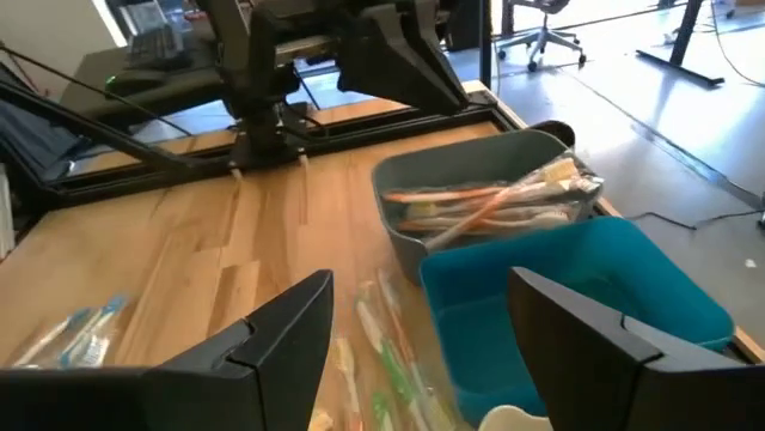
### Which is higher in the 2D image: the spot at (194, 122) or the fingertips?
In the 2D image, the spot at (194, 122) appears higher than the fingertips.

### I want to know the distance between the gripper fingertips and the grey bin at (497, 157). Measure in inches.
It measures 14.3 inches.

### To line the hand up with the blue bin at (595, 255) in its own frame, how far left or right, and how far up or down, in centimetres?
It's 17.2 centimetres right and 9.9 centimetres down in the gripper's frame.

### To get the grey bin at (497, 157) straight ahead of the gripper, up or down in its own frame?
To aim directly at the grey bin at (497, 157), the end effector must shift, in its own frame, down.

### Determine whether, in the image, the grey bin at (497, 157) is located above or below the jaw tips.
The grey bin at (497, 157) appears above the jaw tips in the image.

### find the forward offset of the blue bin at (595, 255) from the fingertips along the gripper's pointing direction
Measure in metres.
Approximately 0.214 metres.

